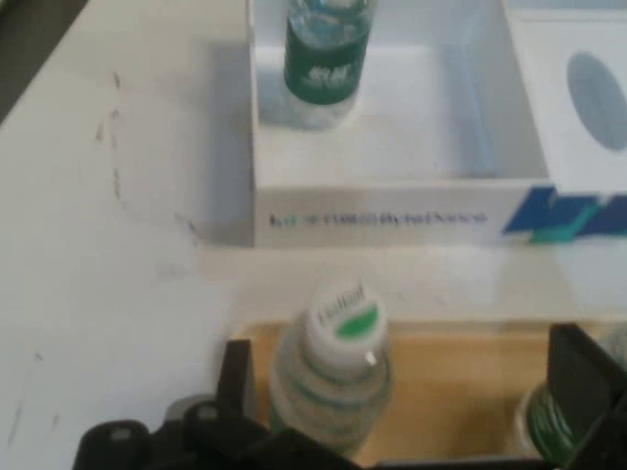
width of the white cap? Report lengths in cm. Tell me briefly.
Answer: 3.2 cm
Which one is more distant from the lens: the bottle at (333, 6) or the box at (483, 134)? Tell me briefly.
Answer: Probably the box.
Determine the distance from the box at (483, 134) to the white cap at (345, 322). Report lengths in cm. Tell me briefly.
Answer: My estimate is 34.0 cm.
